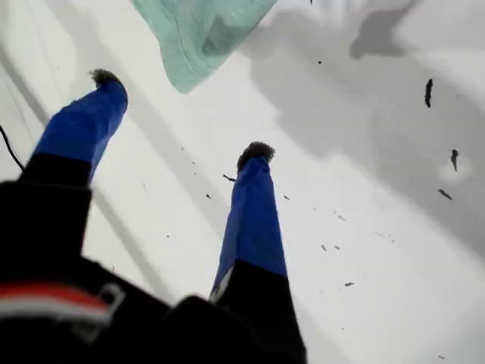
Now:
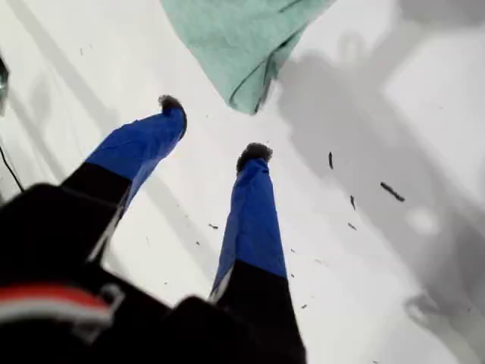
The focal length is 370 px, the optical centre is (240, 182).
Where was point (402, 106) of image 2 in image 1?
out of view
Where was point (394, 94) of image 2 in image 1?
out of view
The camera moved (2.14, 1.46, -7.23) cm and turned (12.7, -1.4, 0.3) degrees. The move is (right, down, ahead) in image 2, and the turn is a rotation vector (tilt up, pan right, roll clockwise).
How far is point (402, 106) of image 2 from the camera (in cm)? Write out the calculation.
In image 1: out of view, so can't triangulate
Estimated depth ≈ 18.0 cm
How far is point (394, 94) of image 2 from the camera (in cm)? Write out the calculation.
In image 1: out of view, so can't triangulate
Estimated depth ≈ 18.1 cm
